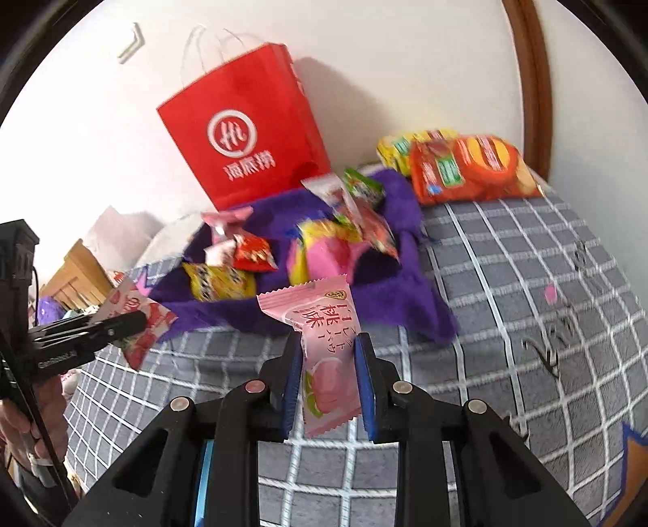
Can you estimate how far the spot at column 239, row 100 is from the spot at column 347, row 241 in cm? 27.7cm.
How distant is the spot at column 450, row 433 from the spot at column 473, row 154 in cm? 33.7cm.
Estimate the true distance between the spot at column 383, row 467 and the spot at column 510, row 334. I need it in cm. 14.5cm.
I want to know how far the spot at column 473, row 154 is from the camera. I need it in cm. 26.8cm.
